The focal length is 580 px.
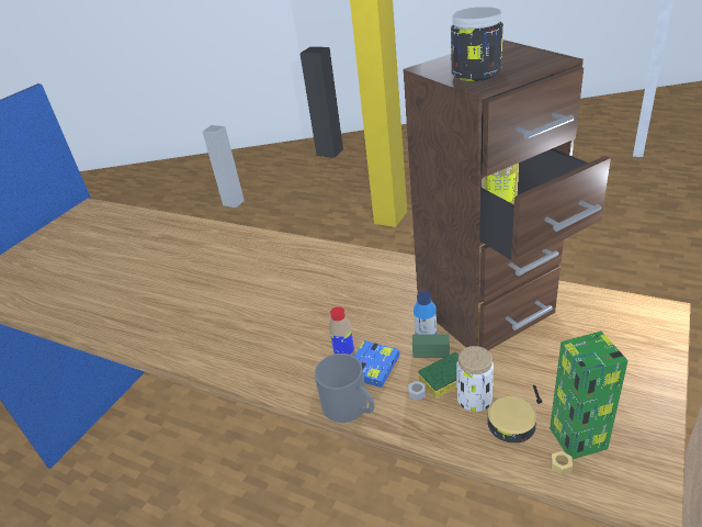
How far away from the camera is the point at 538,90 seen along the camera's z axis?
933mm

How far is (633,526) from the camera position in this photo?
896mm

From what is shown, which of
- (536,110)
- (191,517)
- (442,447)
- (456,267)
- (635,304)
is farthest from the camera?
(191,517)

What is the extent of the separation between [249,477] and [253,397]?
0.908m

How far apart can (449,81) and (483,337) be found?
51.1cm

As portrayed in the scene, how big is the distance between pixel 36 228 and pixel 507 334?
1522 millimetres

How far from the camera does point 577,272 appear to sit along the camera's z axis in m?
2.636

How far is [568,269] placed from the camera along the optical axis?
266.3 cm

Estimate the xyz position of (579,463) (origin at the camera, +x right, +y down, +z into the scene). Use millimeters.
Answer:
(388, 339, 982)

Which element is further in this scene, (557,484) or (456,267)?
(456,267)

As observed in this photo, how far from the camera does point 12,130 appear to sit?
1750 millimetres

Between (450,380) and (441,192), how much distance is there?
0.363 meters

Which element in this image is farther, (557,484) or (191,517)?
(191,517)

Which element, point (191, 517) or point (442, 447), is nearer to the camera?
point (442, 447)

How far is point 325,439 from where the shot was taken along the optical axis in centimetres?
205.2

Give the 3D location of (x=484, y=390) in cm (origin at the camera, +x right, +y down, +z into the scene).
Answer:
(24.3, 23.1, 105.6)

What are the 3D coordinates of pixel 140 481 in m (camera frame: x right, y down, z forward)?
(-0.725, 0.752, 2.001)

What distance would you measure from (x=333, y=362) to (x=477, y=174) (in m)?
0.455

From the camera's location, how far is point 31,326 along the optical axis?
4.824 ft

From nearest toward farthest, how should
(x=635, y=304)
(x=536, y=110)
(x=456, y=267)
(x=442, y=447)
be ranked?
(x=536, y=110) < (x=442, y=447) < (x=456, y=267) < (x=635, y=304)

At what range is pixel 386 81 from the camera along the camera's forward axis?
2.684 metres

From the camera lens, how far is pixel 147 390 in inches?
92.55

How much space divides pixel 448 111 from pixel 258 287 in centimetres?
73.2
